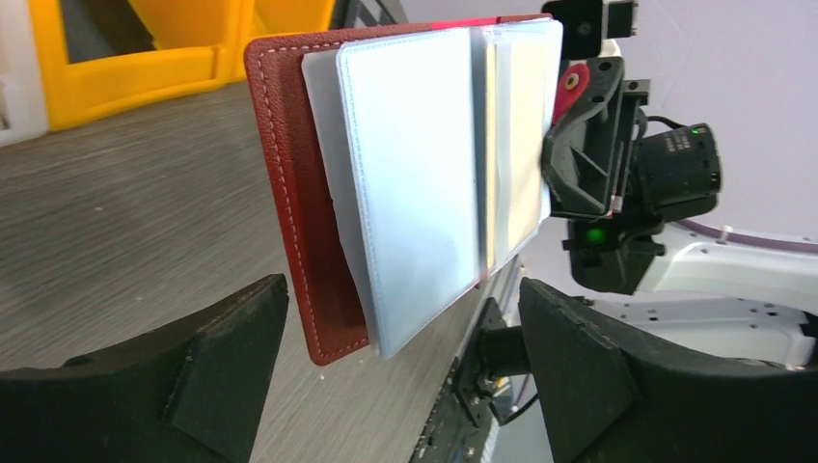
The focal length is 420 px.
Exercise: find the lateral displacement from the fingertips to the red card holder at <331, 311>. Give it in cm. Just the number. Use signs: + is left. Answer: 2.1
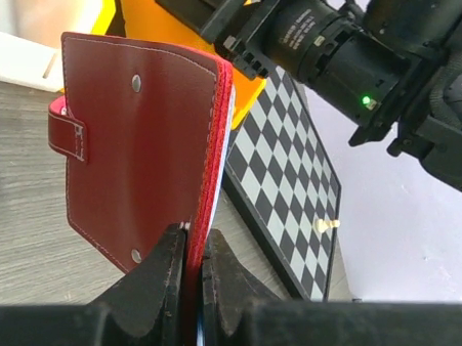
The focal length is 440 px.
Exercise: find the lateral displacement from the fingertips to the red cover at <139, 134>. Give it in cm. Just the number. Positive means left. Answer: 1.7
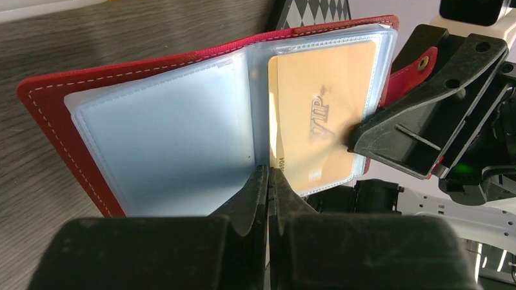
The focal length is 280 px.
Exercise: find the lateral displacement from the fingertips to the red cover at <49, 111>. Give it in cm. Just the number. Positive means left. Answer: 6.4
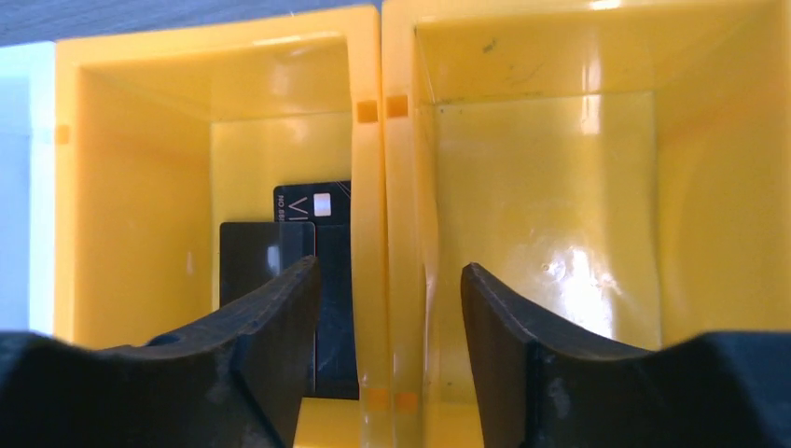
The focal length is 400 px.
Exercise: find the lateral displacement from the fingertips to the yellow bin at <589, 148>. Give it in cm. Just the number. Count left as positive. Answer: -9.1
